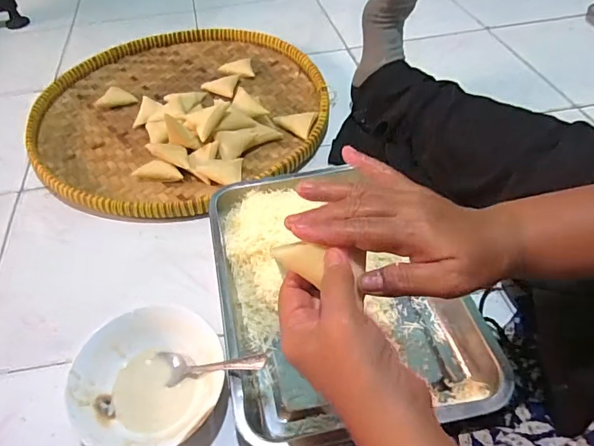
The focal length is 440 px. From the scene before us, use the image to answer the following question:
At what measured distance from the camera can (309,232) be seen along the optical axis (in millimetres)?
304

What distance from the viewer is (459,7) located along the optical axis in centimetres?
105.0

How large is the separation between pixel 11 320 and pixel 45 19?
36.90 inches

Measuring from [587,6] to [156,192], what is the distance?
1025mm

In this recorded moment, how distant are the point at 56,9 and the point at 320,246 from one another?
1.210m

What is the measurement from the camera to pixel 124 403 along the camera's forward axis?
0.425 meters

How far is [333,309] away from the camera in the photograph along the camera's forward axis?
0.881 feet

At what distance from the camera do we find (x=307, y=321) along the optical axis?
287 millimetres

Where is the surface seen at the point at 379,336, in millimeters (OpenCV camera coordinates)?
(48, 66, 264)

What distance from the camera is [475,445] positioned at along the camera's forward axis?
0.419 metres

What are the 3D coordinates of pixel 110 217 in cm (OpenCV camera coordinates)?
(-26.7, -0.8, 61.5)

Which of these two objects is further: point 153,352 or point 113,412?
point 153,352

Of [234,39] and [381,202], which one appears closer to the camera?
[381,202]

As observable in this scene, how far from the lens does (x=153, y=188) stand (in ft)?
2.151

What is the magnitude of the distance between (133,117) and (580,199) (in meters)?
0.703

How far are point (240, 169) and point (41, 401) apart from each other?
1.287 feet

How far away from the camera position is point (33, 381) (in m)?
0.453

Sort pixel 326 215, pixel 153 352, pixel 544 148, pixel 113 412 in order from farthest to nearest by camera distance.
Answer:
pixel 544 148 > pixel 153 352 > pixel 113 412 > pixel 326 215

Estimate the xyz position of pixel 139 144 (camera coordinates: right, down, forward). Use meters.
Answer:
(-0.266, -0.132, 0.731)

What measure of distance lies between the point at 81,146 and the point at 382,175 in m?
0.570

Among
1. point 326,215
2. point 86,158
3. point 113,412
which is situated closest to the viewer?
point 326,215

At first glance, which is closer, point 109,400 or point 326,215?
point 326,215

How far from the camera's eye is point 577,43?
92.4cm
